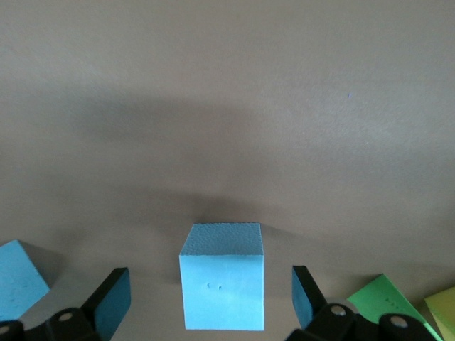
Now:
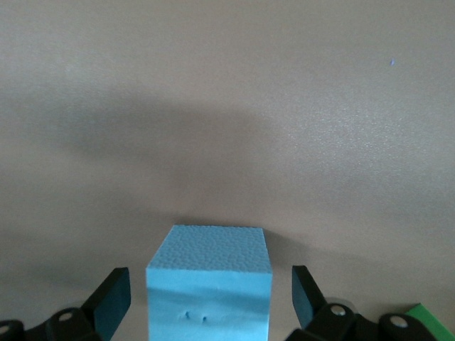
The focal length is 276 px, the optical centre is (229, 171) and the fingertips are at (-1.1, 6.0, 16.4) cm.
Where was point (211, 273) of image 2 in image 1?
[223, 256]
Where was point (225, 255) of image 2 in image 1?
[232, 244]
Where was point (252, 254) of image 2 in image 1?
[250, 243]
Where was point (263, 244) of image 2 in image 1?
[259, 235]
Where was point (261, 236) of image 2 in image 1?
[259, 229]
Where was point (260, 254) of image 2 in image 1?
[256, 242]
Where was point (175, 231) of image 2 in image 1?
[195, 228]
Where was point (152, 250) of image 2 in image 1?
[180, 243]
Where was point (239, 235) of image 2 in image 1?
[242, 229]
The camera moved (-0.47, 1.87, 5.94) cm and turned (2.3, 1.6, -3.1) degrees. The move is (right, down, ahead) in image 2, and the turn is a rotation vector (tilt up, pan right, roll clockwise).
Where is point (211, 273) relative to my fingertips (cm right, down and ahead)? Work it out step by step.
Match in image 1: (223, 256)
Lens distortion: small
With the camera's turn undone = (223, 256) rotated by (-2.3, -1.6, 3.1) degrees = (210, 268)
Shift in y = 268 - 273 = -5 px, too small to triangulate
Estimated depth: about 12.9 cm
Right of the camera = (x - centre x) * depth / focal length = (211 - 229) * 12.9 / 276 = -0.8 cm
Down from the camera = (y - centre y) * depth / focal length = (273 - 171) * 12.9 / 276 = 4.8 cm
From the fingertips = (right, down, depth) - fingertips = (-0.8, 4.8, 12.9) - (-1.1, 6.0, 16.4) = (0.3, -1.2, -3.5) cm
Between the fingers? maybe
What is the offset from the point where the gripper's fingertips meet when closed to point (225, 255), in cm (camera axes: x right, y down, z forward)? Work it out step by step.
Match in image 1: (232, 244)
Lens distortion: small
With the camera's turn undone = (232, 244) rotated by (-2.3, -1.6, 3.1) degrees = (220, 256)
Shift in x = 220 - 225 = -5 px, too small to triangulate
Estimated depth: about 14.6 cm
Right of the camera = (x - centre x) * depth / focal length = (225 - 229) * 14.6 / 276 = -0.2 cm
Down from the camera = (y - centre y) * depth / focal length = (255 - 171) * 14.6 / 276 = 4.4 cm
From the fingertips = (right, down, depth) - fingertips = (-0.2, 4.4, 14.6) - (-1.1, 6.0, 16.4) = (0.9, -1.6, -1.8) cm
Between the fingers? maybe
